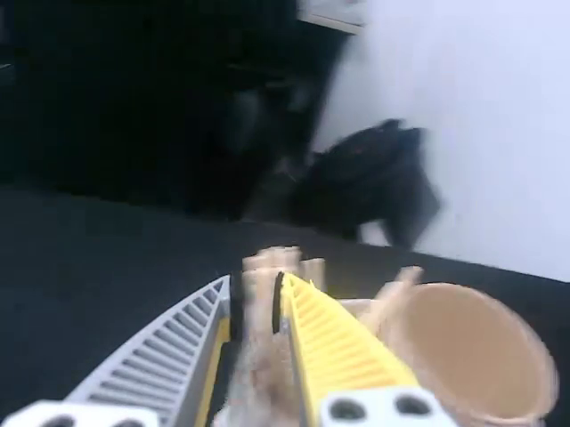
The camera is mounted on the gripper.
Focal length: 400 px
### In terms of distance to the camera, which is greater: point column 551, row 204 or point column 464, row 25?
Of point column 551, row 204 and point column 464, row 25, the one farther from the camera is point column 464, row 25.

### Tell me how far it is between point column 551, row 204 and point column 134, row 349.
The vector from point column 551, row 204 to point column 134, row 349 has a length of 818 millimetres.

### am i right that point column 334, row 181 is further from camera than point column 177, row 379
Yes.

